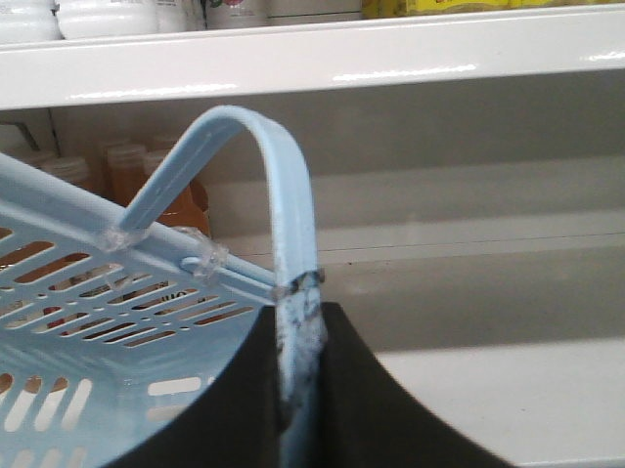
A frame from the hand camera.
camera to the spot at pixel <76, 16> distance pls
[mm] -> Around 239 millimeters.
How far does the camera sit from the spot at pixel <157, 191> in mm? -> Around 137 millimeters.
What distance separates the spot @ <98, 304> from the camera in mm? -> Around 239 millimeters.
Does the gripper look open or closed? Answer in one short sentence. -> It looks mostly closed, with its dark, blurry fingers close around the blue handle.
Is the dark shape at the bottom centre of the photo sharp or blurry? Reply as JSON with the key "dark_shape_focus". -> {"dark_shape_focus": "blurry"}
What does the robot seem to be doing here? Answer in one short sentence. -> It seems to be handling a light blue plastic basket by its handle, in front of some white shelves.
